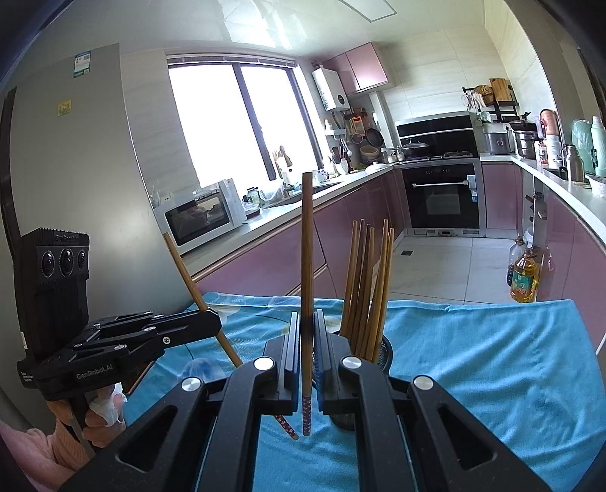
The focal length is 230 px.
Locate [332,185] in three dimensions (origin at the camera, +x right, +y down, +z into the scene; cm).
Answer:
(22.8, -62.0, 179.7)

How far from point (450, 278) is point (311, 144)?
185.2 cm

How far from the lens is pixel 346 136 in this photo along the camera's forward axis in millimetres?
2278

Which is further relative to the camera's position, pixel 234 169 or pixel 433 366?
pixel 234 169

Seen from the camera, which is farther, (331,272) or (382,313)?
(331,272)

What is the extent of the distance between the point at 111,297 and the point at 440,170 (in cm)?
237.1

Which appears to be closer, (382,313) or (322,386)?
(322,386)

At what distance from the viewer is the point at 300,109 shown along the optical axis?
6.765 ft

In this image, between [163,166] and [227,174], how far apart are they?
1.722 ft

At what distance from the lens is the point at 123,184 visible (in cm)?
49.0

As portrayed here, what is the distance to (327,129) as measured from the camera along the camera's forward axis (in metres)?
2.086

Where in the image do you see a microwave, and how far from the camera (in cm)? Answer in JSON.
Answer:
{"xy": [205, 216], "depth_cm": 96.2}

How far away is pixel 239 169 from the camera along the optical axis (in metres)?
1.619

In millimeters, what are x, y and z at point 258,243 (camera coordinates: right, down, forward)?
(-194, -78, 969)

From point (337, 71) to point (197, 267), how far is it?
264.7cm

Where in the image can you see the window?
(235, 125)

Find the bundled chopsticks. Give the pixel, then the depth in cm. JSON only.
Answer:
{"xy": [369, 280], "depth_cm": 23.5}

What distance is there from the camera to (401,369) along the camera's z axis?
0.867 ft

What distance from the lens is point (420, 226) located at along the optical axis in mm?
2166

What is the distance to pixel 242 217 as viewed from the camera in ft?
3.733
